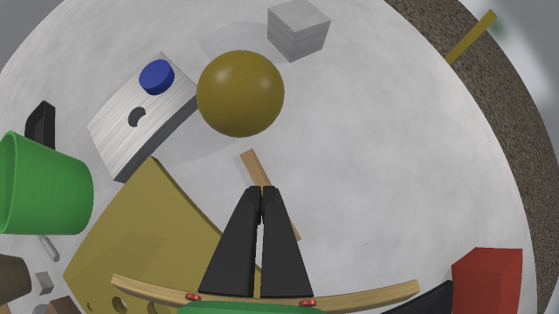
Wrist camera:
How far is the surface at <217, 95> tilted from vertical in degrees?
53

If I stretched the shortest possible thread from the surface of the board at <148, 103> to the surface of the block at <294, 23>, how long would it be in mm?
93

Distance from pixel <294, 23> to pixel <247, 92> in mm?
99

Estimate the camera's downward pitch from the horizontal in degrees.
75

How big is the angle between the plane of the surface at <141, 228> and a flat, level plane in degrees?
0

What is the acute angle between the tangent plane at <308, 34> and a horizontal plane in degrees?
90

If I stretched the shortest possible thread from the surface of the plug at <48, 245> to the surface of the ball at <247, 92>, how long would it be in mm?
248

